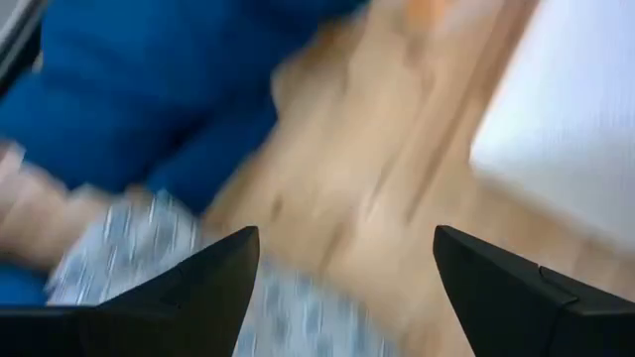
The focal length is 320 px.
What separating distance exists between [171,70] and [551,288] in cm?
26.2

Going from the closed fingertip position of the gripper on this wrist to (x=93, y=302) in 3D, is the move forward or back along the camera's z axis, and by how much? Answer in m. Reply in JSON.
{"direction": "forward", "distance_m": 0.105}

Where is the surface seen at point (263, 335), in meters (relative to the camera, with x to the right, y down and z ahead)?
(-0.043, 0.117, 0.243)

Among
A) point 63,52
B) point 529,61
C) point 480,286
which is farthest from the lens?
point 529,61

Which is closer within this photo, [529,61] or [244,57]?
[244,57]

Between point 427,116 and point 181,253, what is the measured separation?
0.27 metres

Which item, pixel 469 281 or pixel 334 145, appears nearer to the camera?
pixel 469 281

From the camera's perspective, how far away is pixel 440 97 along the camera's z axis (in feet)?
1.12

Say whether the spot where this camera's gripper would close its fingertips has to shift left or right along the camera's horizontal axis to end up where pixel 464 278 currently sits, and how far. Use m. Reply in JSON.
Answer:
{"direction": "right", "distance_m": 0.030}

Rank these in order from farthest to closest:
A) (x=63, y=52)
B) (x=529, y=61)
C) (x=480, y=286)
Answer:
(x=529, y=61) > (x=63, y=52) > (x=480, y=286)

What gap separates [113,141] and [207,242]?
0.359 feet

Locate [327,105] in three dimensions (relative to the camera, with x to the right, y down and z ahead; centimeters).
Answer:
(0.8, -7.8, 33.2)

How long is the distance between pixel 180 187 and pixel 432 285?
262 mm

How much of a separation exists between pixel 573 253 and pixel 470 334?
0.34 metres

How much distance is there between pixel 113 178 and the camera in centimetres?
26.5

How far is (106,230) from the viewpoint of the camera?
9.59 inches

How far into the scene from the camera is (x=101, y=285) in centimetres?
21.9

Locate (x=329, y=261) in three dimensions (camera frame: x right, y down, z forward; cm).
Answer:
(0.9, 8.0, 32.3)

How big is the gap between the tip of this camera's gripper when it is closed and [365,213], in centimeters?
22.2

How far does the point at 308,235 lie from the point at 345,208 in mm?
47

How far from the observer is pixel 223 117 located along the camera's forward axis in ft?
0.97

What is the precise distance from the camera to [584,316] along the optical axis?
0.05 m

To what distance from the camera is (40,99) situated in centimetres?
24.2

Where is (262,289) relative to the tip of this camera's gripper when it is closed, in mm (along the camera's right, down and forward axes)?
(-58, 70, 155)

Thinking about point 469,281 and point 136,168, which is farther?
point 136,168

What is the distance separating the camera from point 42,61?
25.0cm

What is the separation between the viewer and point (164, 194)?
0.28 meters
